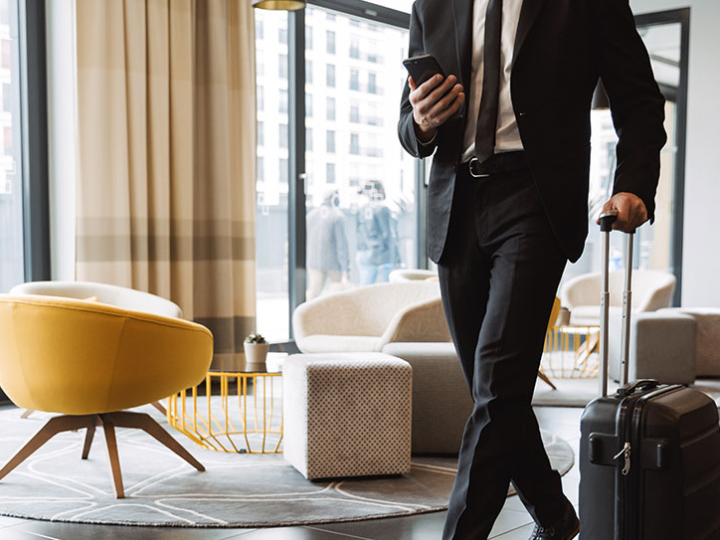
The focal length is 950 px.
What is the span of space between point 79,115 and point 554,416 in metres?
2.75

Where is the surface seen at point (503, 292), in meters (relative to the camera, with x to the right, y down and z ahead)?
(0.28, 0.04, 1.85)

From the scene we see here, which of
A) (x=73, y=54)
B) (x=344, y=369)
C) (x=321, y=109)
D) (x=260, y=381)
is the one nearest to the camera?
(x=344, y=369)

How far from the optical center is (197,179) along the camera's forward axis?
5.30 meters

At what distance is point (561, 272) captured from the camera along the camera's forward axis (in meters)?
1.94

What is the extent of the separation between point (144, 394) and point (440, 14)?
1560mm

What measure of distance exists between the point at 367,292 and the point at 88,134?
1.62 m

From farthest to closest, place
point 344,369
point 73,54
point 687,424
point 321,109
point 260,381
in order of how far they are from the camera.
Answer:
point 321,109 → point 260,381 → point 73,54 → point 344,369 → point 687,424

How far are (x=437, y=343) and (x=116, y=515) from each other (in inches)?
60.5

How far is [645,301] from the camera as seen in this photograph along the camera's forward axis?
616 cm

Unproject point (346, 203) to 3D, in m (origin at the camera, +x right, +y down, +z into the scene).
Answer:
(-0.10, -0.49, 6.93)

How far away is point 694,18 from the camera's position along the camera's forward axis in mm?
7543

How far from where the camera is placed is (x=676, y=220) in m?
7.72

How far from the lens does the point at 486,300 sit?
6.49 ft

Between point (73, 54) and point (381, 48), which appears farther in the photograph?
point (381, 48)

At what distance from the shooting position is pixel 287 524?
260cm

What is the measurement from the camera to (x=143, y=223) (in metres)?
4.90

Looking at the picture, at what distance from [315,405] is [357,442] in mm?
192

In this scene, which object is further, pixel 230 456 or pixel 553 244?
pixel 230 456

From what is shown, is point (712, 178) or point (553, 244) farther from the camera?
point (712, 178)

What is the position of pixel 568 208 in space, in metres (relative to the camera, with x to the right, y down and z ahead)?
(0.40, -0.12, 1.85)

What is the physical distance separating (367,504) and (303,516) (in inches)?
8.8

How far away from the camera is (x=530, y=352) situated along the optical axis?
1.84 m
